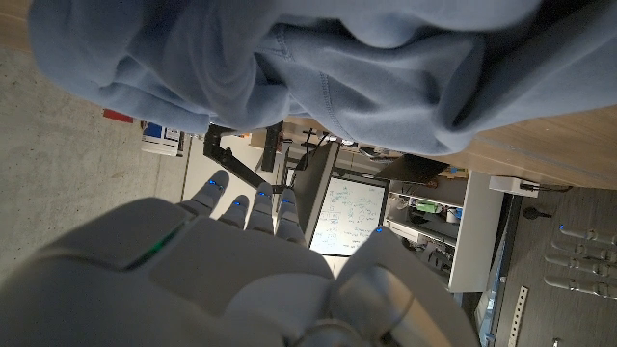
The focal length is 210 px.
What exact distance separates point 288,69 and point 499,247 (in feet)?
7.390

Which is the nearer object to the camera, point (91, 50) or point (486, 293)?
point (91, 50)

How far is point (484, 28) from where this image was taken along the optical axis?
10.3cm

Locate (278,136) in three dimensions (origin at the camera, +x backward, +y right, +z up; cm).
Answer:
(-59.4, -7.3, 10.9)

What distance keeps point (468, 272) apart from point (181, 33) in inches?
85.91

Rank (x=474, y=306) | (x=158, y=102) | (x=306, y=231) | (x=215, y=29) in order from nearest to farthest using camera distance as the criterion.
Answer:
(x=215, y=29) < (x=158, y=102) < (x=306, y=231) < (x=474, y=306)

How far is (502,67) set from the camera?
115 millimetres

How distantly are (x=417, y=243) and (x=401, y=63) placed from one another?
236.9cm

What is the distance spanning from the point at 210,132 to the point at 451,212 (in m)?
1.993

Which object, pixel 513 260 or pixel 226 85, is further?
pixel 513 260

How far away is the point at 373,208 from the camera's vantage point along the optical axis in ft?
7.985

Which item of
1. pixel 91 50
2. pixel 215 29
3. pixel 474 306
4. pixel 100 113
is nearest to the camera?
pixel 215 29

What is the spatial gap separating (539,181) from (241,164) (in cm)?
100.5

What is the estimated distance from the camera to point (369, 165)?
98.56 inches

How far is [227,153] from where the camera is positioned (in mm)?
720

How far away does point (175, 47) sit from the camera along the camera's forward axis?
10.2 cm

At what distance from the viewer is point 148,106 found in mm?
185

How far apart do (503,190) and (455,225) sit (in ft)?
4.414

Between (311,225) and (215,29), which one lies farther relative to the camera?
(311,225)

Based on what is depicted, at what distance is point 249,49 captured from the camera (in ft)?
0.213

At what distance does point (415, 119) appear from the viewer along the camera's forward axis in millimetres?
186

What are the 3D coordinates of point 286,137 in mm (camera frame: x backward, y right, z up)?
(-1159, -95, 207)

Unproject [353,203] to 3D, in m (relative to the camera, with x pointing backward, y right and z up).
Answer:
(-2.350, 0.540, -0.257)
